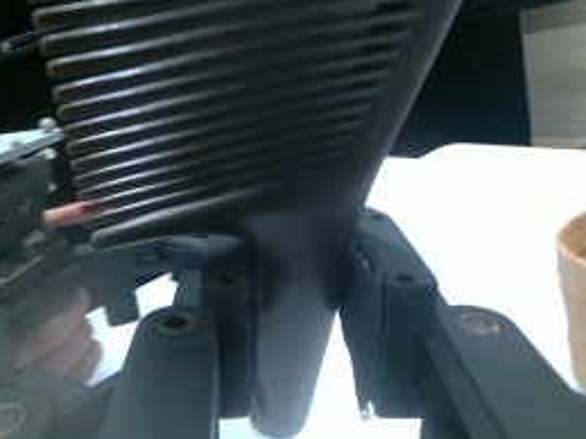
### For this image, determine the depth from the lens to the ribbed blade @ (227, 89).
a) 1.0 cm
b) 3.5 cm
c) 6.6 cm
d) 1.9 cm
c

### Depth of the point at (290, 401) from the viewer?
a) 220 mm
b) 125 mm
b

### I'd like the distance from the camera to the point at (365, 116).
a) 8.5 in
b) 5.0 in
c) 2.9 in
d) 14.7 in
c

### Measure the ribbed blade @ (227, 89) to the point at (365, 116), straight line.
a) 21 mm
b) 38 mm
a

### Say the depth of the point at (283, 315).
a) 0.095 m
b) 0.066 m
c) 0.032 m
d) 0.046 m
a

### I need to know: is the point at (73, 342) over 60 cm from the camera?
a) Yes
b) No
b

